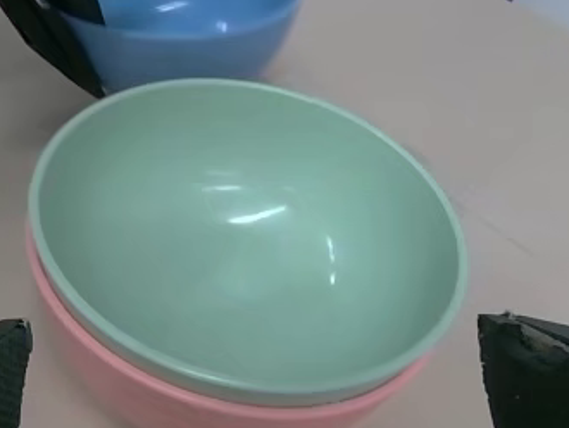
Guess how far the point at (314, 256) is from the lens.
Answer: Its depth is about 271 millimetres.
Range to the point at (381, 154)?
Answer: 271 millimetres from the camera.
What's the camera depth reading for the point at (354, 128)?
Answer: Its depth is about 276 millimetres.
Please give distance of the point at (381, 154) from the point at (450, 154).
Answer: That's roughly 173 millimetres.
